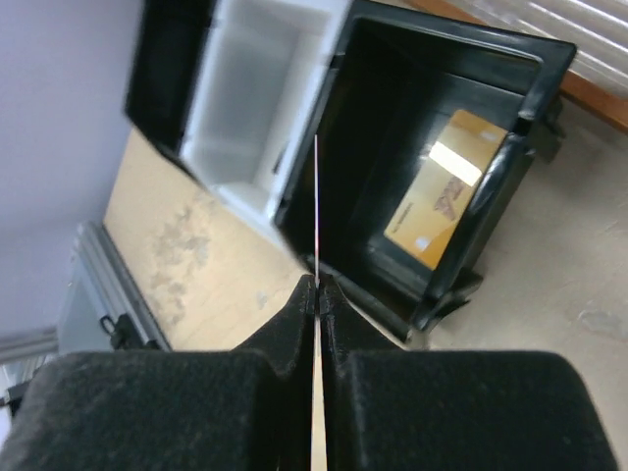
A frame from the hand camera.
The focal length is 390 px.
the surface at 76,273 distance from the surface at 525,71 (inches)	30.0
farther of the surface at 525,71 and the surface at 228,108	surface at 228,108
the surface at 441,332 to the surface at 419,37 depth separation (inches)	2.9
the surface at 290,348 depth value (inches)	3.1
